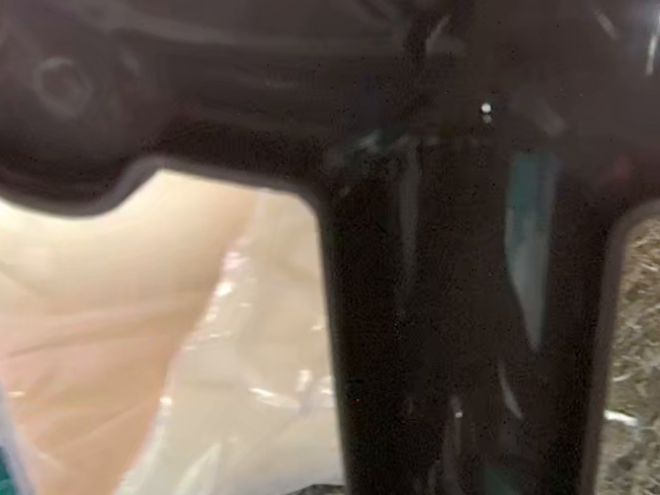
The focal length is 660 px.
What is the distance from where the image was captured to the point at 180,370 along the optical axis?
23.5 centimetres

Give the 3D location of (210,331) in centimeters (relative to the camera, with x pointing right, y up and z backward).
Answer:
(-3.5, -2.4, -23.2)

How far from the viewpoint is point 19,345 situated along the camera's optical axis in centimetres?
37.4

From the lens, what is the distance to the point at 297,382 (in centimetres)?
25.2

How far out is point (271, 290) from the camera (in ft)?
0.759

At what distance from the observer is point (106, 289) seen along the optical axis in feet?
1.348

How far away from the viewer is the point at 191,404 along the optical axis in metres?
0.242

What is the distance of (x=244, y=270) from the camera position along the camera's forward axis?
22.5 cm

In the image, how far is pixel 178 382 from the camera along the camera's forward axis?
0.237 metres

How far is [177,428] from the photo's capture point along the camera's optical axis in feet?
0.804
